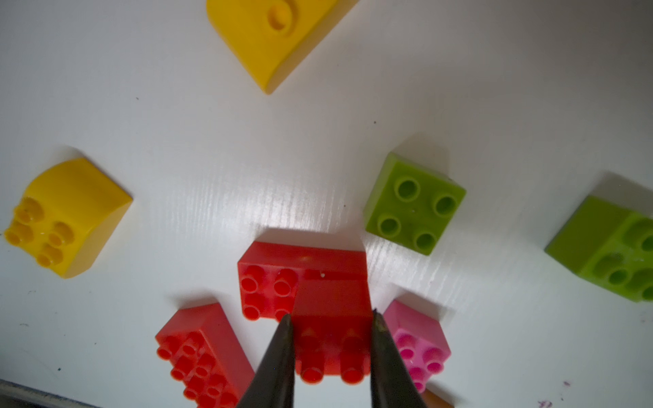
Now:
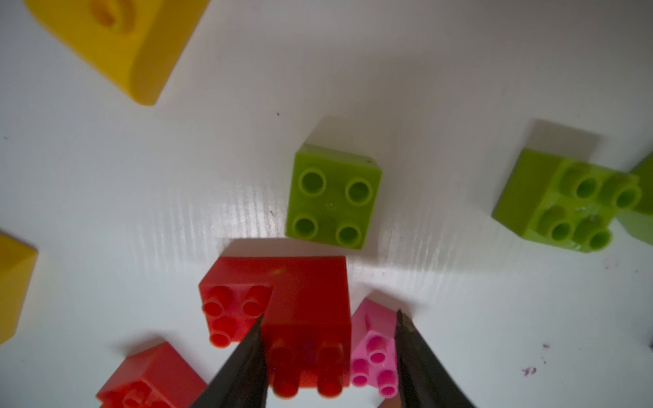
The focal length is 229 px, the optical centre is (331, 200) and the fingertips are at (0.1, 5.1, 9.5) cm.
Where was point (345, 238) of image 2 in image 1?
[420, 243]
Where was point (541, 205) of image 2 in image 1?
[602, 250]
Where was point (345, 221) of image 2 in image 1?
[423, 228]
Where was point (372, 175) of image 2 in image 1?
[459, 193]
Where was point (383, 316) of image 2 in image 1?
[412, 317]
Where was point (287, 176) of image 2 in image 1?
[370, 177]
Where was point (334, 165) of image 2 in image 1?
[428, 178]
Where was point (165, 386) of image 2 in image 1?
[215, 342]
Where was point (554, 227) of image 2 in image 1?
[612, 272]
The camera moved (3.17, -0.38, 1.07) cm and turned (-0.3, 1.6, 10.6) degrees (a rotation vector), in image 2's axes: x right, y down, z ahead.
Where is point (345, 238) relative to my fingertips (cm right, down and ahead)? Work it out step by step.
Same point in image 1: (420, 243)
Lens distortion: small
Corrected for the turn = (420, 243) rotated by (0.3, -1.6, -10.6) degrees = (419, 225)
Parallax in x = 419 - 345 = 74 px
Pixels from centre = 419 - 331 = 88 px
Depth = (focal length * move right - pixels from centre * move ahead) / parallax = (229 * 3.17 - 88 * 1.07) / 74 = (725.93 - 94.16) / 74 = 631.77 / 74 = 8.5 cm
Right of the camera = (x - centre x) * depth / focal length = (345 - 331) * 8.5 / 229 = 0.5 cm
Down from the camera = (y - centre y) * depth / focal length = (238 - 200) * 8.5 / 229 = 1.4 cm
Offset = (right, down, depth) - fingertips = (0.5, 1.4, 8.5) - (0.1, 5.1, 9.5) = (0.4, -3.7, -1.0) cm
Is that point where the fingertips would close? no
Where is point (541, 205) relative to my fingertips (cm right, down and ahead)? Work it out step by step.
Same point in image 1: (602, 250)
Lens distortion: small
Corrected for the turn = (602, 250) rotated by (0.3, -1.6, -10.6) degrees = (591, 199)
Parallax in x = 591 - 541 = 50 px
Pixels from centre = 591 - 331 = 260 px
Depth = (focal length * move right - pixels from centre * move ahead) / parallax = (229 * 3.17 - 260 * 1.07) / 50 = (725.93 - 278.2) / 50 = 447.73 / 50 = 9.0 cm
Right of the camera = (x - centre x) * depth / focal length = (541 - 331) * 9.0 / 229 = 8.3 cm
Down from the camera = (y - centre y) * depth / focal length = (205 - 200) * 9.0 / 229 = 0.2 cm
Offset = (right, down, depth) - fingertips = (8.3, 0.2, 9.0) - (0.1, 5.1, 9.5) = (8.2, -4.9, -0.5) cm
Is that point where the fingertips would close? no
